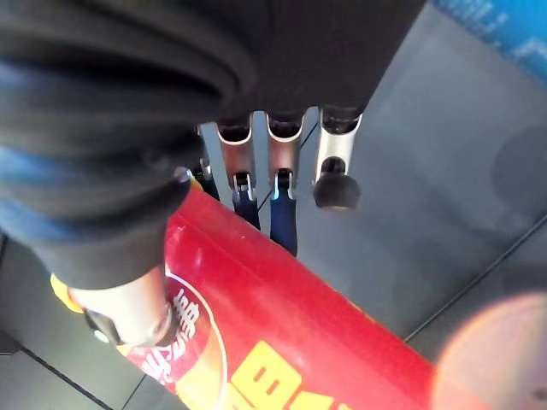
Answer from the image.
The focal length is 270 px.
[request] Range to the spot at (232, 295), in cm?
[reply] Approximately 11.0 centimeters.
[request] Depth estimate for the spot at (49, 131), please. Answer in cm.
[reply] Maybe 4.0 centimeters.
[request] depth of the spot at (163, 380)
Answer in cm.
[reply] It's 11.6 centimeters away.
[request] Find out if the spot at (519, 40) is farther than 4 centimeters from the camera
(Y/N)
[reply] Y.
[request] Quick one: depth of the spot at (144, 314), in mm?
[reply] Close to 86 millimeters.
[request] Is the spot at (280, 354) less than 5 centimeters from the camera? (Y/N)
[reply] N.
